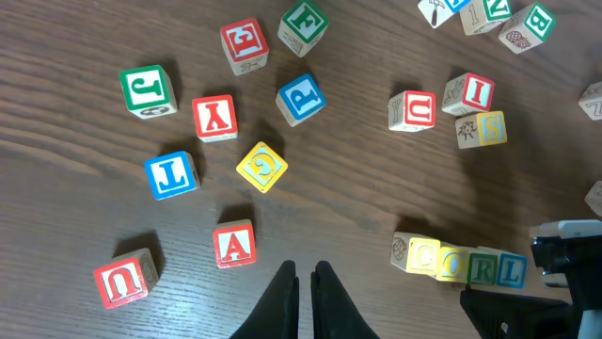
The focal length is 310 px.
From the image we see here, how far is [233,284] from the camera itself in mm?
261

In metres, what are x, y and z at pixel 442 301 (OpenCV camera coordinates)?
(0.137, 0.130, 0.299)

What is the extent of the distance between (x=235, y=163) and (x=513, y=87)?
299 mm

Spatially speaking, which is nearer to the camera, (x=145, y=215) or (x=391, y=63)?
(x=145, y=215)

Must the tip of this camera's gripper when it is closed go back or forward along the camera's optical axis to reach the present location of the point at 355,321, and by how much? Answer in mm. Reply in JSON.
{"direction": "back", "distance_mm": 33}

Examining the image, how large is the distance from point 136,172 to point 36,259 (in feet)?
0.32

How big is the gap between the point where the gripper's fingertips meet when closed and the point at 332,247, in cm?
18.9

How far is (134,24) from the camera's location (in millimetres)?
251

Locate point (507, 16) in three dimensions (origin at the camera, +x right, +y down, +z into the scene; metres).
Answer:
(0.194, -0.146, 0.287)

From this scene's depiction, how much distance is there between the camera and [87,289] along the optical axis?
0.24 meters

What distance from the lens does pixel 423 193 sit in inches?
11.73

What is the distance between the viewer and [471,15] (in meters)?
0.30

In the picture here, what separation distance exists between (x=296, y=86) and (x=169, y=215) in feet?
0.49

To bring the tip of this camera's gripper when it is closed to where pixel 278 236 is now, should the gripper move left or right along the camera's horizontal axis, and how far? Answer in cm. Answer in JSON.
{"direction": "left", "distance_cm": 2.1}

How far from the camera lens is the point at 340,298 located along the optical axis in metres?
0.07

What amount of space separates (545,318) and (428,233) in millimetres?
109

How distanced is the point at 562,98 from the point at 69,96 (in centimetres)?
48.1

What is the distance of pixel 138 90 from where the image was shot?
222mm

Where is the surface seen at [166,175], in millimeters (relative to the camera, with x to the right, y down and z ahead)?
(-101, 4, 224)

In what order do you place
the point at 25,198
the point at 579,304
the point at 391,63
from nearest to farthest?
1. the point at 579,304
2. the point at 25,198
3. the point at 391,63

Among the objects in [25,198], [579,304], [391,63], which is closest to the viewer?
[579,304]

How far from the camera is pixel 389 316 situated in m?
0.29

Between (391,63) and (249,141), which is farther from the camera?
(391,63)

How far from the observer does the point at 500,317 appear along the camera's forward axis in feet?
0.76

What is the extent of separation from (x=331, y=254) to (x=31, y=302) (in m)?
0.24

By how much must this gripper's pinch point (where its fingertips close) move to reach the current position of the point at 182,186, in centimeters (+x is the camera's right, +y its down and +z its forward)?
(-8.9, -2.1, 13.1)

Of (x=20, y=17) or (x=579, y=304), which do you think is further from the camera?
(x=20, y=17)
